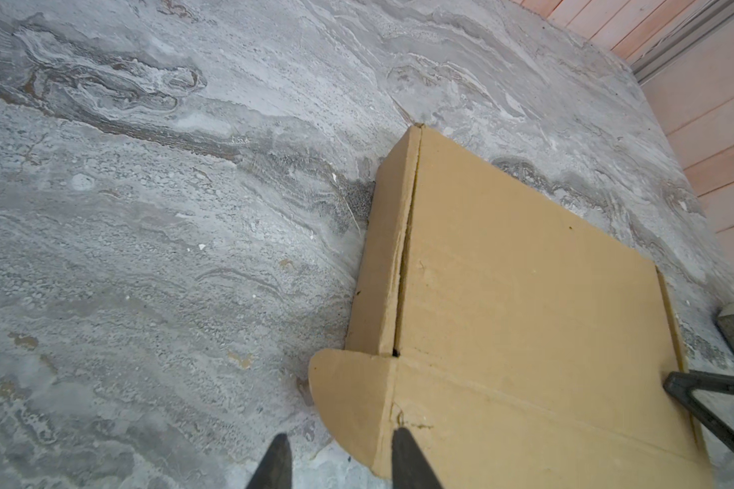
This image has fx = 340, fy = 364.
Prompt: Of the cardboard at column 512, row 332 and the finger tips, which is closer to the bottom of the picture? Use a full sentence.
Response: The finger tips are closer to the bottom edge than the cardboard at column 512, row 332.

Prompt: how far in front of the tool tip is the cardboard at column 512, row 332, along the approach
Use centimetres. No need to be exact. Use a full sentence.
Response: Along the tool axis, the cardboard at column 512, row 332 sits beyond the tool tip by 11 centimetres.

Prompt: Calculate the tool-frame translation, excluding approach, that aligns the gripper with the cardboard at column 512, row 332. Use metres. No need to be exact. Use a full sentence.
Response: The in-plane displacement from the gripper axis to the cardboard at column 512, row 332 amounts to 0.11 metres right and 0.05 metres down.

